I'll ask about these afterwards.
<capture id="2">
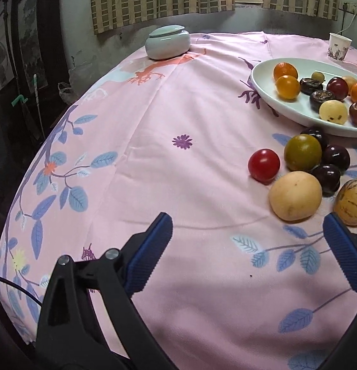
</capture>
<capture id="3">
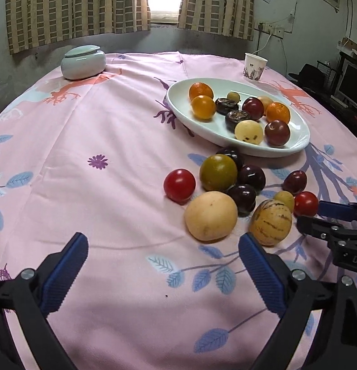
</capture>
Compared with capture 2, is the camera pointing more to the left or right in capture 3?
right
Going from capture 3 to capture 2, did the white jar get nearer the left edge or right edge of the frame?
right edge
